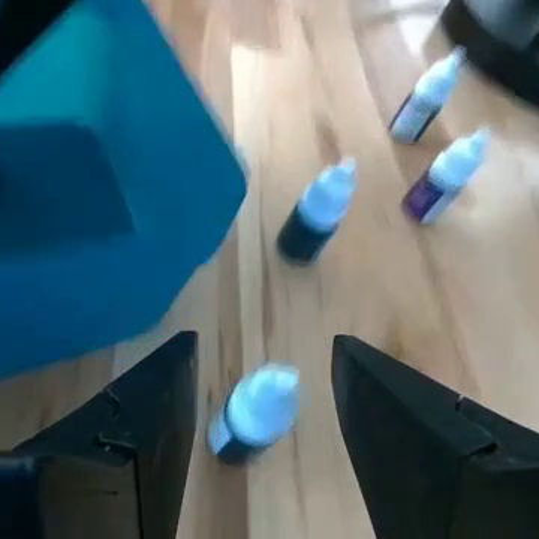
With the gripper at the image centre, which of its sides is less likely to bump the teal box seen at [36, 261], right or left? right
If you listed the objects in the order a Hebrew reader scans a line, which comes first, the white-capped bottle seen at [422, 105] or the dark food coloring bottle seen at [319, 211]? the white-capped bottle
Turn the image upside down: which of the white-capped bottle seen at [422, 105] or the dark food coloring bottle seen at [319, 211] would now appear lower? the white-capped bottle
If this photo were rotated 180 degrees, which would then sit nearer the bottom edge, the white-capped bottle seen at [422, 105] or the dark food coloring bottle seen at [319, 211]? the white-capped bottle
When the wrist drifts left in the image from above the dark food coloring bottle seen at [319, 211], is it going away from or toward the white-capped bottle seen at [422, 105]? away from
